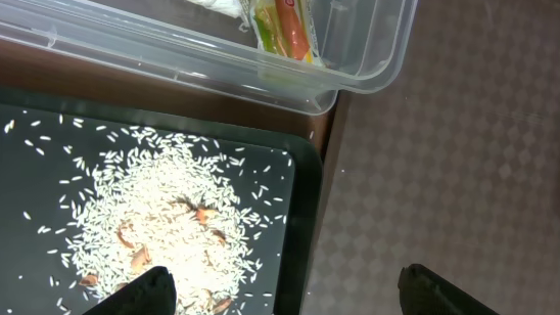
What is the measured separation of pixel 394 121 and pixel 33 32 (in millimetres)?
270

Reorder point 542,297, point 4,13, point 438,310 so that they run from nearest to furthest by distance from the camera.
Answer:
point 438,310 → point 4,13 → point 542,297

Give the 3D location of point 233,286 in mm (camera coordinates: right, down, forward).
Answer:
(-36, 100, 253)

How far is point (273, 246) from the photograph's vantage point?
259 millimetres

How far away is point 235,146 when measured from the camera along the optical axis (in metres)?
0.252

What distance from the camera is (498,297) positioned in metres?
0.301

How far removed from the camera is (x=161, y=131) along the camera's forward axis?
24.2 cm

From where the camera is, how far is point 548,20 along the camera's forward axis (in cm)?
30.5

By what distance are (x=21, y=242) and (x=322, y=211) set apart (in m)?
0.215

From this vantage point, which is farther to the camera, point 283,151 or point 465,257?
point 465,257

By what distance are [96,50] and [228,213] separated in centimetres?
14.6

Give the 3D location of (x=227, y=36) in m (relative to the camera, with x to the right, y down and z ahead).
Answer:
(-0.039, -0.090, 0.248)

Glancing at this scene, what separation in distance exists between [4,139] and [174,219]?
123 mm

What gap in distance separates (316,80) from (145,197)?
0.152m

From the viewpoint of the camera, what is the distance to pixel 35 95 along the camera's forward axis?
222 millimetres

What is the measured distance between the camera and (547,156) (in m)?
0.308

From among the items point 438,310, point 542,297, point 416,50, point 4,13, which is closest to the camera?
point 438,310

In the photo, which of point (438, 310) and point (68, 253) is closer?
point (438, 310)

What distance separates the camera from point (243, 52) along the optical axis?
15.1cm

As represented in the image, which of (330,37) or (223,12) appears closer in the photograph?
(223,12)

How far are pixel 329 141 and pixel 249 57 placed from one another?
130mm

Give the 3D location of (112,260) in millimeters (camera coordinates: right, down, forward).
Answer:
(-120, 74, 236)

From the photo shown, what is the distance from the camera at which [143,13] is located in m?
0.238
